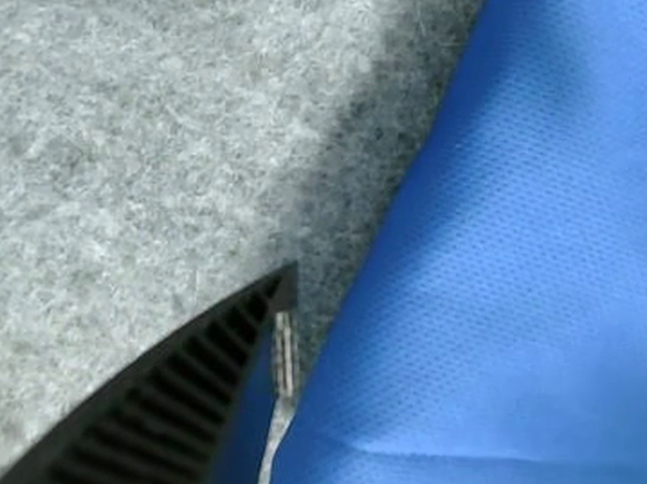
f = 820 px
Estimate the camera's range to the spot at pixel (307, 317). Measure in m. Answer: 0.178 m.
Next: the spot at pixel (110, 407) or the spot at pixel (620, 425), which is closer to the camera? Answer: The spot at pixel (110, 407).
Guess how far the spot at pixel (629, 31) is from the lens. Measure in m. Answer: 0.136 m.
